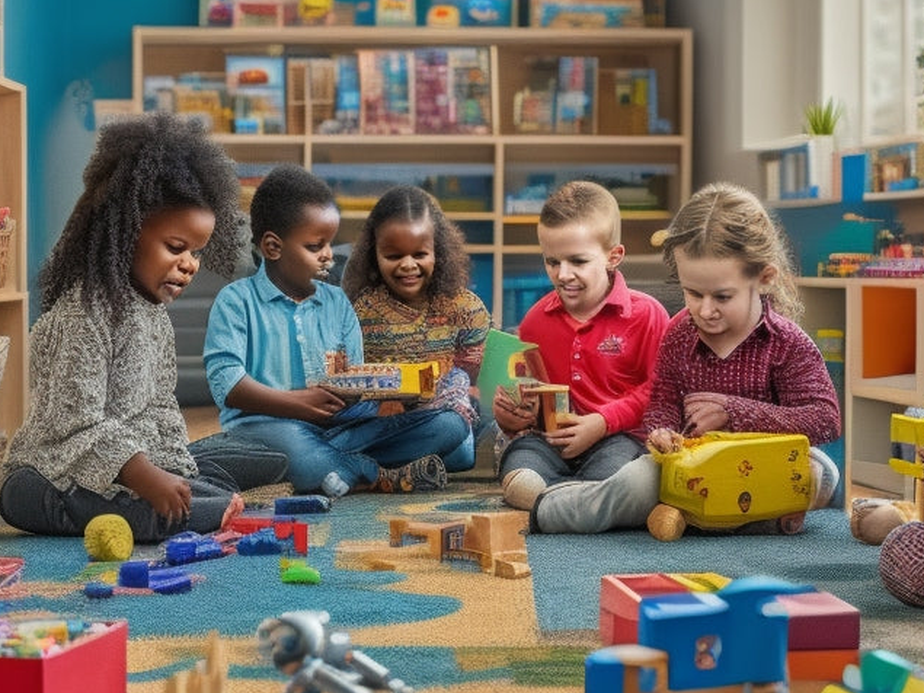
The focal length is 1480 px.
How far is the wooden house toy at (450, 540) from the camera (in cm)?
207.4
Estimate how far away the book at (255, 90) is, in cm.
521.9
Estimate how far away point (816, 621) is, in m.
1.40
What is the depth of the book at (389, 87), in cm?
520.7
